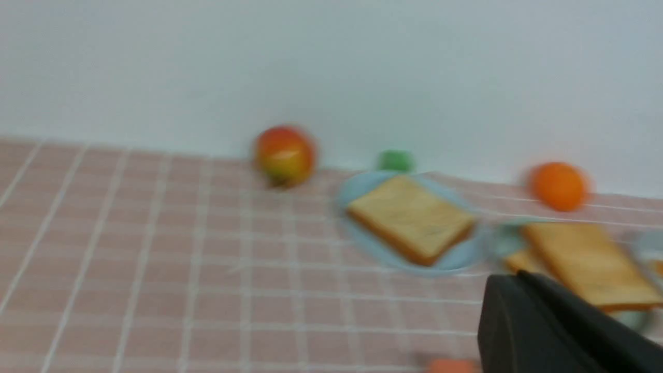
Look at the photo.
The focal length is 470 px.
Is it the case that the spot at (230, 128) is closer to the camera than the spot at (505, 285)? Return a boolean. False
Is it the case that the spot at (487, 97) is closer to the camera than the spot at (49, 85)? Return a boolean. False
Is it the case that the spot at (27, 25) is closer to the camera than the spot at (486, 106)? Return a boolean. True
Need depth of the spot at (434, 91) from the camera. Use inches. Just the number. 22.3
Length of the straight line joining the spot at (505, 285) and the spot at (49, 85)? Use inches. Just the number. 21.3
